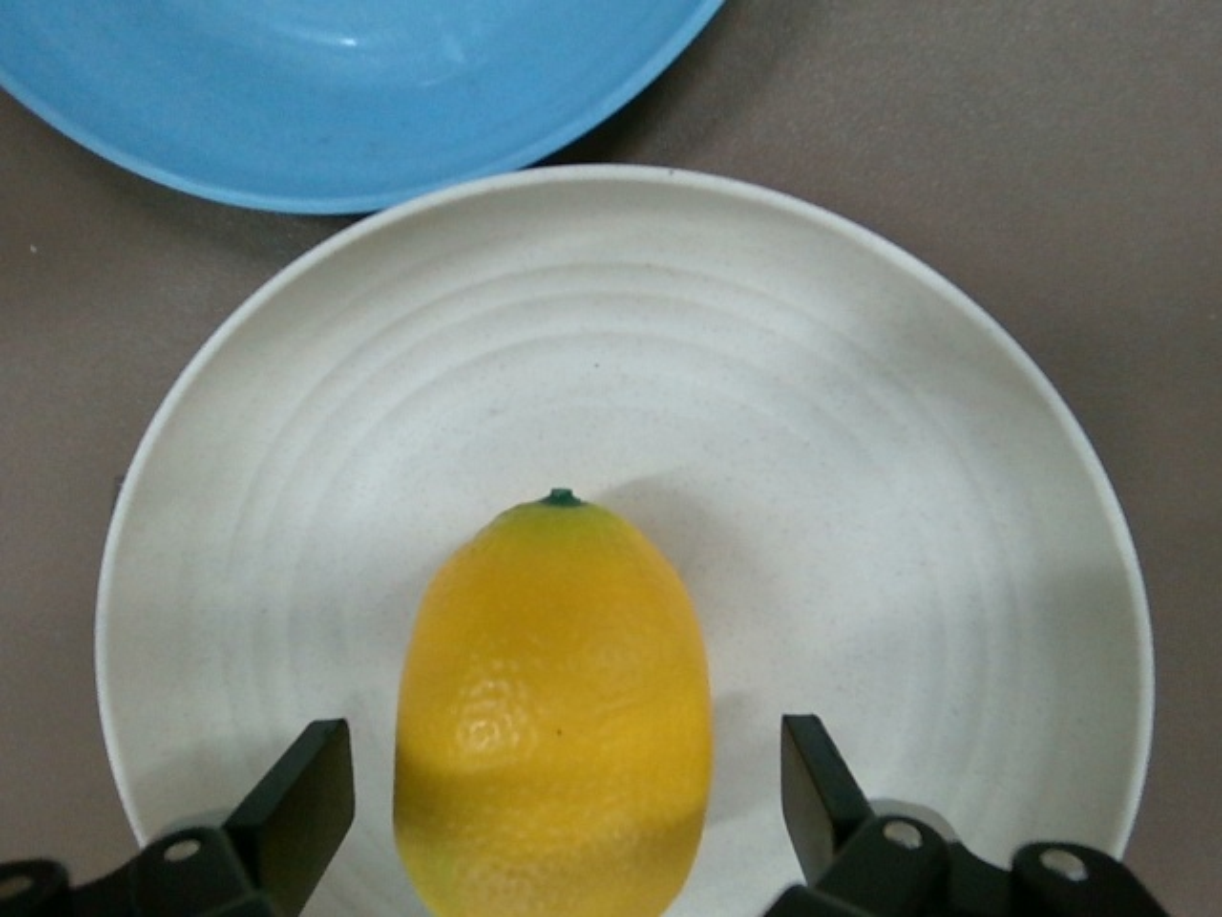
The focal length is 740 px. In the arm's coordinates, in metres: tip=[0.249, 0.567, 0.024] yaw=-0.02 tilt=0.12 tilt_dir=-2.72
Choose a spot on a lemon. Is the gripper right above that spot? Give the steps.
Lemon: pixel (554, 744)
Spot straight below the gripper: (567, 730)
Gap right in the image ≈ 0.005 m
Gap up in the image ≈ 0.020 m
Image right, in the arm's axes = (cos(yaw), sin(yaw)) = (cos(-0.02), sin(-0.02)) = (1.000, -0.020)
Image up, in the arm's axes = (-sin(yaw), cos(yaw)) = (0.020, 1.000)
Move = gap right · image right + gap up · image up = 0.005 · (1.000, -0.020) + 0.020 · (0.020, 1.000) = (0.005, 0.020) m
Goal = tip + move = (0.249, 0.567) + (0.005, 0.020) = (0.254, 0.587) m
Length of the move = √(0.005² + 0.020²) = 0.021 m
Lined up (within 0.02 m)? 0.021 ≥ 0.02, so no
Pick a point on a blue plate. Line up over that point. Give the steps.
Blue plate: pixel (298, 106)
Spot straight below the gripper: (567, 730)
Gap right in the image ≈ -0.059 m
Gap up in the image ≈ 0.137 m
Image right, in the arm's axes = (cos(yaw), sin(yaw)) = (cos(-0.02), sin(-0.02)) = (1.000, -0.020)
Image up, in the arm's axes = (-sin(yaw), cos(yaw)) = (0.020, 1.000)
Move = gap right · image right + gap up · image up = -0.059 · (1.000, -0.020) + 0.137 · (0.020, 1.000) = (-0.056, 0.138) m
Goal = tip + move = (0.249, 0.567) + (-0.056, 0.138) = (0.193, 0.705) m
Length of the move = √((-0.056)² + 0.138²) = 0.149 m
Lined up before moving (within 0.02 m)? 0.149 ≥ 0.02, so no
